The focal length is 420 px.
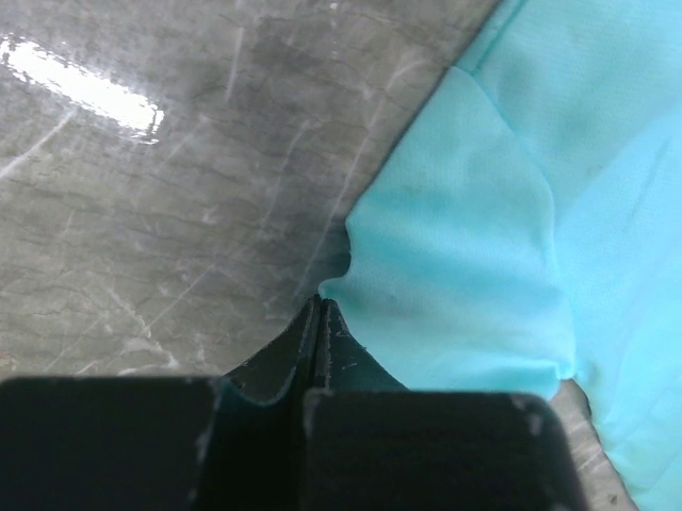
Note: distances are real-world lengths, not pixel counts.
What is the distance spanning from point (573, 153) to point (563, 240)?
0.040 m

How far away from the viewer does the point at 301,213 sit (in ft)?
0.492

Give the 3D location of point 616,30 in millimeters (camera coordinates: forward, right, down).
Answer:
(135, 90, -75)

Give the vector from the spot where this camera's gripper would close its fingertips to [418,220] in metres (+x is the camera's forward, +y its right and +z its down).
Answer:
(0.008, 0.035, -0.032)

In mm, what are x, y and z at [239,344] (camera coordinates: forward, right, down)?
(175, -42, 36)

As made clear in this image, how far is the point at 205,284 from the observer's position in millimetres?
156

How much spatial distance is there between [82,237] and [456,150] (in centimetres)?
13.0

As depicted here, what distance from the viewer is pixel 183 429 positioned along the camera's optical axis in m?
0.032

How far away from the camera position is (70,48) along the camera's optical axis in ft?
0.356

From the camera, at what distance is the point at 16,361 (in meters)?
0.154

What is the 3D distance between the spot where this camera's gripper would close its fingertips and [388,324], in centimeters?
3.7

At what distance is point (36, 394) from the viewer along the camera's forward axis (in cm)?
3.3

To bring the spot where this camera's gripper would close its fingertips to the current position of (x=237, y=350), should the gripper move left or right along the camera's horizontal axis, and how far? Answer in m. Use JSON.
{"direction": "left", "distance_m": 0.038}

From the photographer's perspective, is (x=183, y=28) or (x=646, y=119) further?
(x=646, y=119)

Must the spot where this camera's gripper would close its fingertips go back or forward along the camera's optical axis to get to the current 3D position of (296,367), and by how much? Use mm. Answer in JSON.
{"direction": "back", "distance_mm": 64}

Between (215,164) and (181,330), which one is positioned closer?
(215,164)

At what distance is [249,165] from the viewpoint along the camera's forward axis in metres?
0.136

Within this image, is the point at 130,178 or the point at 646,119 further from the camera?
the point at 646,119

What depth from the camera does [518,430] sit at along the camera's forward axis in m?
0.031

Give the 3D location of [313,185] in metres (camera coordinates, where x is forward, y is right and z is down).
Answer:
(0.146, -0.009, -0.025)

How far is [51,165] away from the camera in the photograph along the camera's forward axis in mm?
122

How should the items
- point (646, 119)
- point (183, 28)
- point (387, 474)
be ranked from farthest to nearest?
1. point (646, 119)
2. point (183, 28)
3. point (387, 474)

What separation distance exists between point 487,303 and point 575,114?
0.081 meters

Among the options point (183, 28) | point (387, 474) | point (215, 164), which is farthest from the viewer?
point (215, 164)

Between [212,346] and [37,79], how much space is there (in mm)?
109

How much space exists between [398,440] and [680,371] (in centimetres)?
32.7
